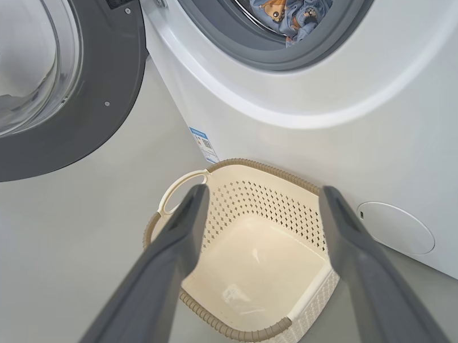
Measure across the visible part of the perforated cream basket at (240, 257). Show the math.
True size ≈ 22.7 cm
Endpoints: (205, 321), (287, 173)
Size in pixels = √((287 - 205)² + (321 - 173)²) = 169 px
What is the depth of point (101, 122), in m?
0.468
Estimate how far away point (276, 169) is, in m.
0.446
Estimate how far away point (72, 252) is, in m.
0.608
